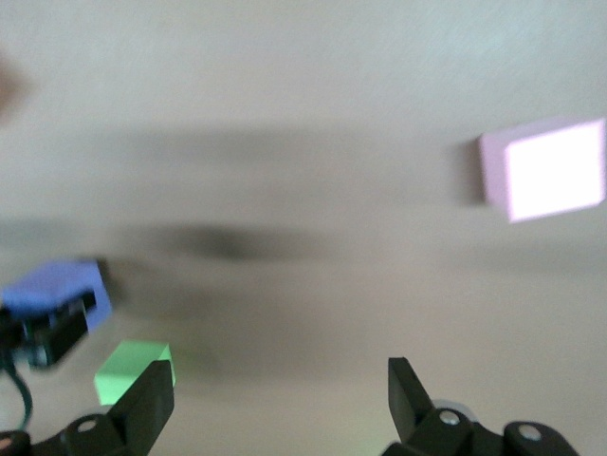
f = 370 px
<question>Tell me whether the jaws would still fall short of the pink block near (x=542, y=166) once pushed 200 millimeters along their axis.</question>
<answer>No.</answer>
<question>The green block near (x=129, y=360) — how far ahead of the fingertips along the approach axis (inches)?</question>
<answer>Around 9.0 inches forward.</answer>
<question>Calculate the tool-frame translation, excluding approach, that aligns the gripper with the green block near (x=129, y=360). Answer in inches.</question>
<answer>The in-plane displacement from the gripper axis to the green block near (x=129, y=360) amounts to 7.2 inches left and 4.4 inches down.</answer>
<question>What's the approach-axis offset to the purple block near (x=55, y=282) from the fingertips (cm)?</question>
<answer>18.7 centimeters more.</answer>
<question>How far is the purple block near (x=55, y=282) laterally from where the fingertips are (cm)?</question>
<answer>It comes to 22.8 centimeters left.</answer>
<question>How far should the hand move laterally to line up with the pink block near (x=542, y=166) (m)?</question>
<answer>Roughly 0.183 meters right for the pink block near (x=542, y=166).</answer>
